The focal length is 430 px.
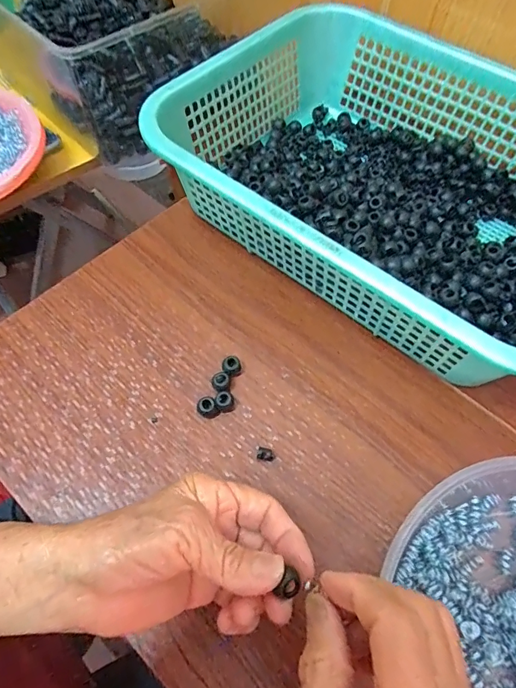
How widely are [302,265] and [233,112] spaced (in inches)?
8.08

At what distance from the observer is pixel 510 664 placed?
255 millimetres

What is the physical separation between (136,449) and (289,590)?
0.156m

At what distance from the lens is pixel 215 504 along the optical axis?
24.1 cm

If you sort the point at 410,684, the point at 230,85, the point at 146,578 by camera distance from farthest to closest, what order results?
the point at 230,85
the point at 146,578
the point at 410,684

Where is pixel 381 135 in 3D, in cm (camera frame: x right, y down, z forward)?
(14.4, -24.2, 49.9)

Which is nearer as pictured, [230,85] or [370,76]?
[230,85]

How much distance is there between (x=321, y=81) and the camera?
1.683 ft

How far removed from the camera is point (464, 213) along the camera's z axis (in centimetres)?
42.7

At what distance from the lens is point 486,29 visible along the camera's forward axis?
0.444 metres

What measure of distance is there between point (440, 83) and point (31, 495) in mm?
543

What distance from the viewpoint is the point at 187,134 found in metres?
0.411

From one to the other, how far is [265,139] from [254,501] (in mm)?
404

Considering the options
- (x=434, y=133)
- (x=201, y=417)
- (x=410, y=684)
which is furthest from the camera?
(x=434, y=133)

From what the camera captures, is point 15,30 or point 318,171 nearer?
point 318,171

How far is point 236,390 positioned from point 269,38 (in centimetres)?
36.9

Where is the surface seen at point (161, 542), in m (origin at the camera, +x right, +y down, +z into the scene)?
(-0.048, 0.098, 0.211)

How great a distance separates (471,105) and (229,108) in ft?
0.828

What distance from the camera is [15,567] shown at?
0.218 m

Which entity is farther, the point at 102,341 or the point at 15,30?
the point at 15,30

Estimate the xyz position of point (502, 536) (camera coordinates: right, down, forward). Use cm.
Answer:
(17.1, 13.5, 30.0)

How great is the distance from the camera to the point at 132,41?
527mm

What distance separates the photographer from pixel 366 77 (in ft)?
1.633
